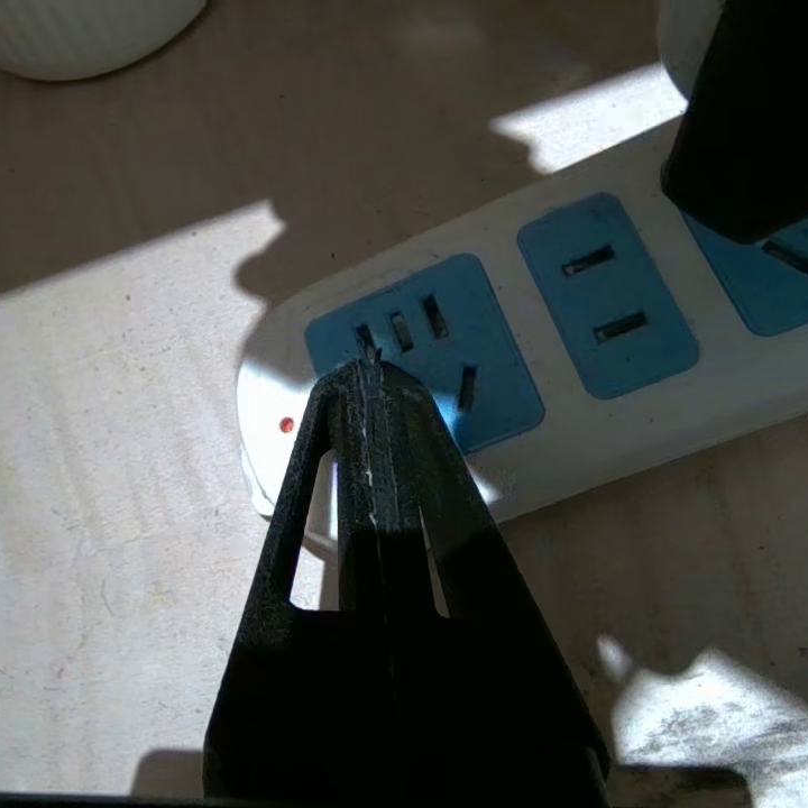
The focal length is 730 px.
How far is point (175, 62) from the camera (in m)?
0.220
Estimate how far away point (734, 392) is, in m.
0.111
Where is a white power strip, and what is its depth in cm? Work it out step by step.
Position in the image: (763, 379)
Opposite edges: (580, 163), (684, 454)
Size in pixels = sqrt((684 - 580)^2 + (454 - 163)^2) = 309 px
True size: about 5.1 cm
Depth = focal length * true size / size in pixels = 730 * 5.1 / 309 = 12.0 cm
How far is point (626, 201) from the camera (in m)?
0.119
